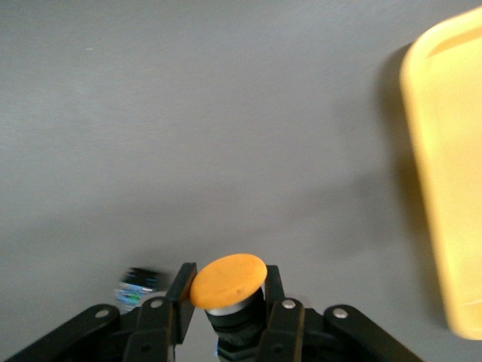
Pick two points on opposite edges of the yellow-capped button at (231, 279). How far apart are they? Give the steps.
Actual size ≈ 3.8 cm
Edge pixels: (191, 300), (264, 263)
Size in pixels = √((264 − 191)² + (300 − 263)²) = 82 px
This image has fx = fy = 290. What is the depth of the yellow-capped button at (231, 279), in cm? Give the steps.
Distance from the camera = focal length × actual size ÷ size in pixels = 290 × 3.8 ÷ 82 = 13.4 cm
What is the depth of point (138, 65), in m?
0.272
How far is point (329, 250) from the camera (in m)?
0.325
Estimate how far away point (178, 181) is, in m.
0.302
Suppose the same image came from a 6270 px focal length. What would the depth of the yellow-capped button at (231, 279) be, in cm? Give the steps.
Distance from the camera = focal length × actual size ÷ size in pixels = 6270 × 3.8 ÷ 82 = 290.6 cm
